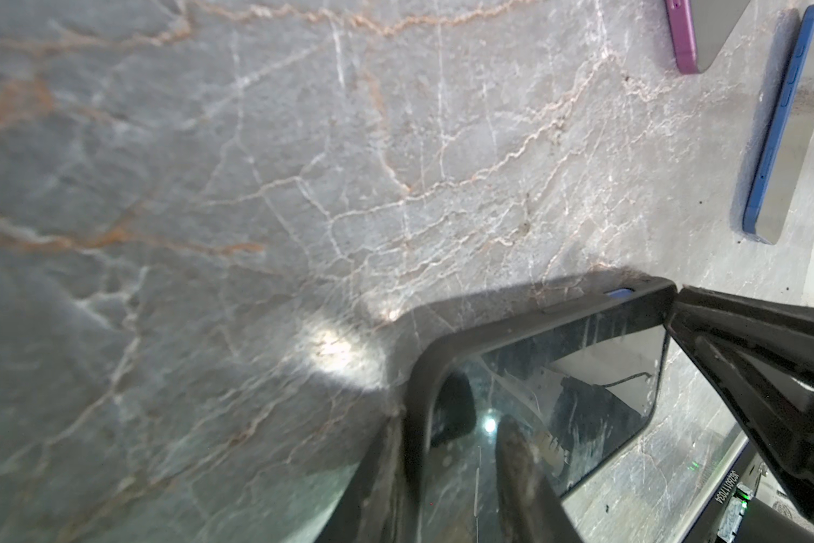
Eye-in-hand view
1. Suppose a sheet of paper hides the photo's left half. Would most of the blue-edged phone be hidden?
No
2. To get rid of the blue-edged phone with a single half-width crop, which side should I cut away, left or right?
Right
